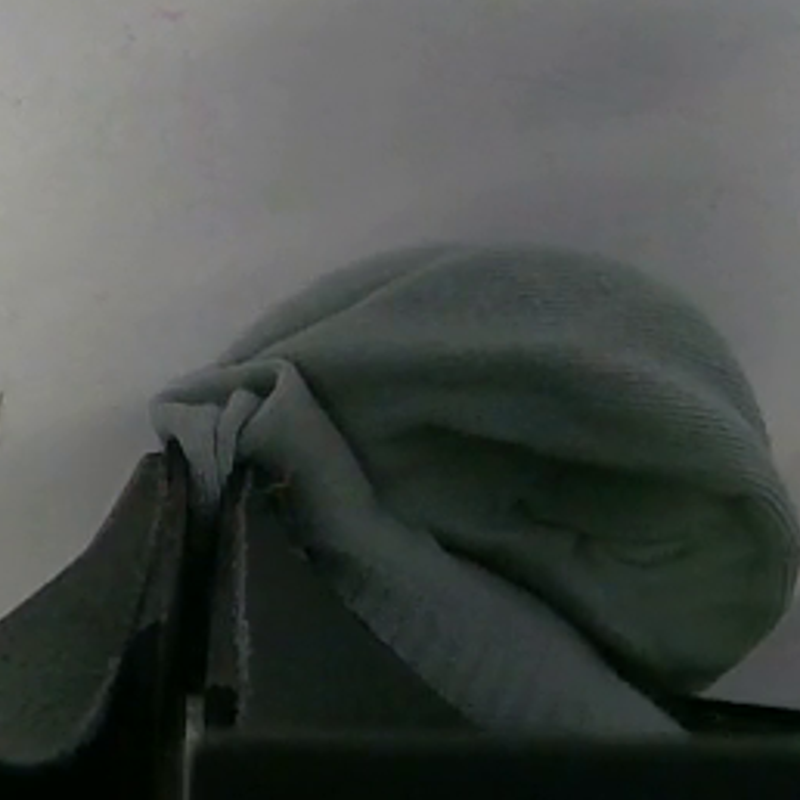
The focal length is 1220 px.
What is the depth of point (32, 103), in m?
0.145
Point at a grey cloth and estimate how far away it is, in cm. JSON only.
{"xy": [513, 441], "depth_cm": 15.1}
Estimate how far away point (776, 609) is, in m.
0.166
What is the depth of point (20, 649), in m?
0.087
